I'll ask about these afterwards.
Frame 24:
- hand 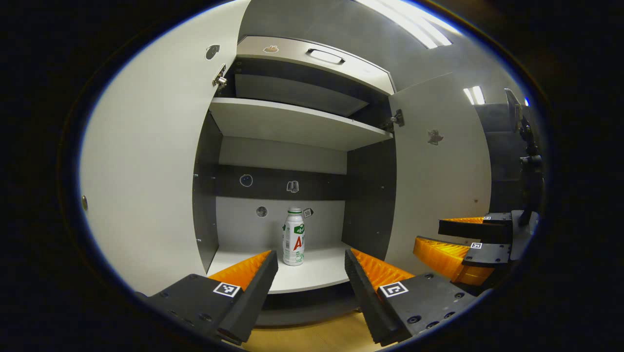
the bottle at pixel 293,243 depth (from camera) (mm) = 396
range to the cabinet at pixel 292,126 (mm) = 411
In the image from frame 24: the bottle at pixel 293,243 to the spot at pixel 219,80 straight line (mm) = 497
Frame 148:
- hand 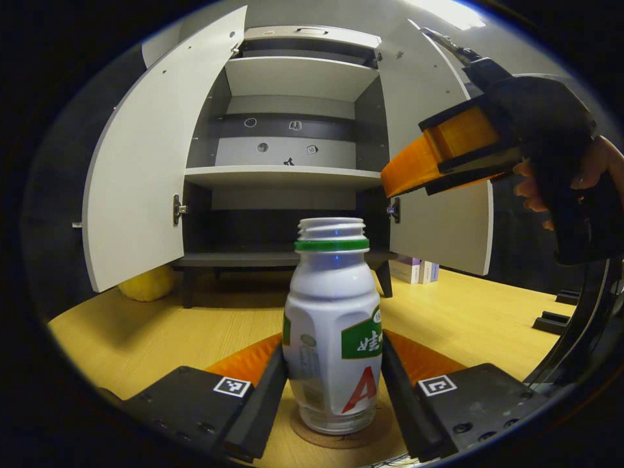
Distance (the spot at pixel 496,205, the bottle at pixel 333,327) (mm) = 1212
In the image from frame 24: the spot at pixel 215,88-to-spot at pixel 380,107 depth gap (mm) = 218
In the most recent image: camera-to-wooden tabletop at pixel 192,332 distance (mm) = 305
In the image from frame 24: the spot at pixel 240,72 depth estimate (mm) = 325
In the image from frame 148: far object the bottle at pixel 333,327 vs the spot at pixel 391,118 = spot at pixel 391,118
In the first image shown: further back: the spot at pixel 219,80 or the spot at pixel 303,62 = spot at pixel 303,62
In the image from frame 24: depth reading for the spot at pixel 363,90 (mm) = 410
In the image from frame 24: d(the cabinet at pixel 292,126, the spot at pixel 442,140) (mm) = 388
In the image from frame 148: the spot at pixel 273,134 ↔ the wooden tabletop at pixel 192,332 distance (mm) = 704
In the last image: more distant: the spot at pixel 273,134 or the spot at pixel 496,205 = spot at pixel 496,205
